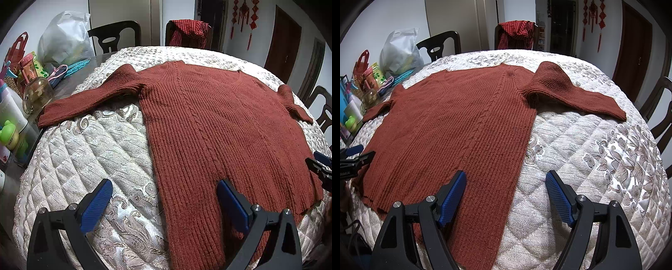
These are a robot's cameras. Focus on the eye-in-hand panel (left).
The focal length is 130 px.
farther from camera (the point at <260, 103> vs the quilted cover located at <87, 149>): the point at <260, 103>
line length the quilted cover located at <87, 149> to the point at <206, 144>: 14.1 cm
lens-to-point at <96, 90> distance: 20.7 cm
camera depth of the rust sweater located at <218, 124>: 15.4 cm
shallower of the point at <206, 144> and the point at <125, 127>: the point at <206, 144>
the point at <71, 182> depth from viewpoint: 11.0 cm
